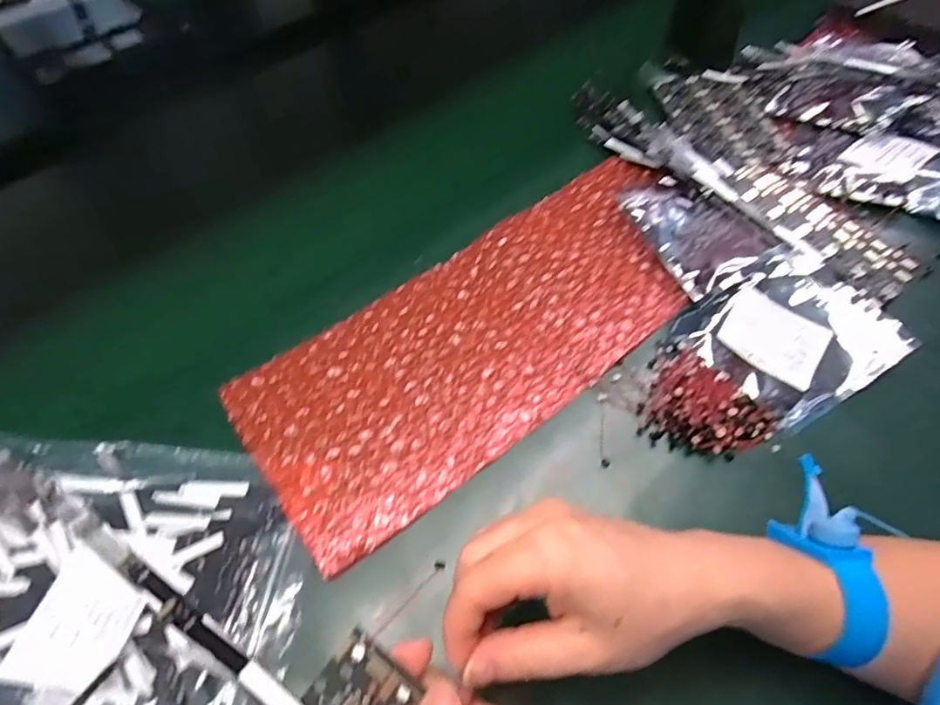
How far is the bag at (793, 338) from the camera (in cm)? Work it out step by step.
Endpoints: (719, 268), (871, 384)
Physical size ≈ 11.9 cm
Size in the image = √((871 − 719)² + (384 − 268)²) = 191 px
Focal length ≈ 540 px
Depth = focal length × physical size / size in the image = 540 × 11.9 / 191 = 33.6 cm
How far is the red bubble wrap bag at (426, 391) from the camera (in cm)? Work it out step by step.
Endpoints: (273, 488), (659, 260)
Physical size ≈ 29.6 cm
Size in the image = √((659 − 273)² + (488 − 260)²) = 448 px
Depth = focal length × physical size / size in the image = 540 × 29.6 / 448 = 35.7 cm
